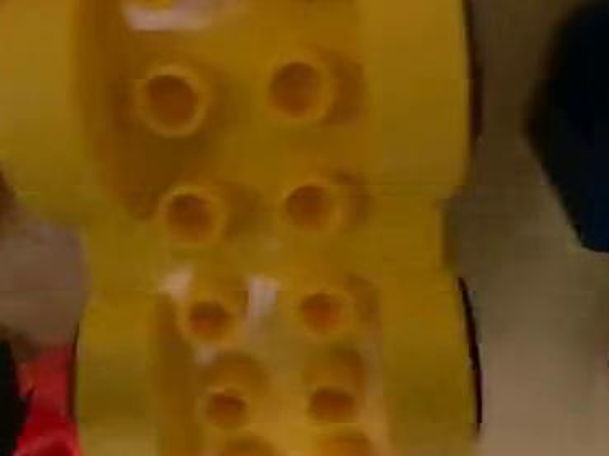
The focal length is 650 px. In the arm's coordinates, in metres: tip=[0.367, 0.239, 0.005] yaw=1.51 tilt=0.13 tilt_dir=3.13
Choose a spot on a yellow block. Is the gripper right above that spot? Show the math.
Yellow block: at (228, 73)
Where the gripper would land: (321, 372)
Gap right in the image ≈ -0.012 m
Gap up in the image ≈ 0.044 m
Image right, in the arm's axes = (cos(yaw), sin(yaw)) = (cos(1.51), sin(1.51)) = (0.061, 0.998)
Image up, in the arm's axes = (-sin(yaw), cos(yaw)) = (-0.998, 0.061)
Move = gap right × image right + gap up × image up = -0.012 × (0.061, 0.998) + 0.044 × (-0.998, 0.061) = (-0.045, -0.009) m
Target = tip + move = (0.367, 0.239) + (-0.045, -0.009) = (0.322, 0.230) m
Length of the move = √((-0.045)² + (-0.009)²) = 0.046 m
Lined up (within 0.02 m)? 0.046 ≥ 0.02, so no
